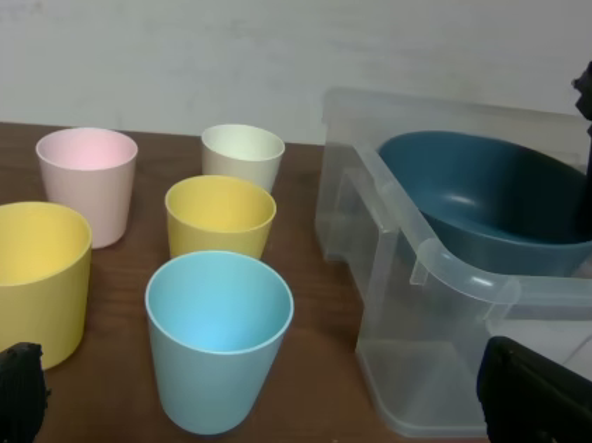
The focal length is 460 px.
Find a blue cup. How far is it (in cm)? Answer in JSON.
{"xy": [219, 299], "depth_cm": 27.6}
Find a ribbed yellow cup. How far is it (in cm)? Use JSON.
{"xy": [17, 250], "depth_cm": 29.0}
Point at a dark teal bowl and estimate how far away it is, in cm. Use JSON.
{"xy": [494, 192], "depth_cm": 40.2}
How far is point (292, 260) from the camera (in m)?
0.408
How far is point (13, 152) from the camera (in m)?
0.506
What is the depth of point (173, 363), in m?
0.222
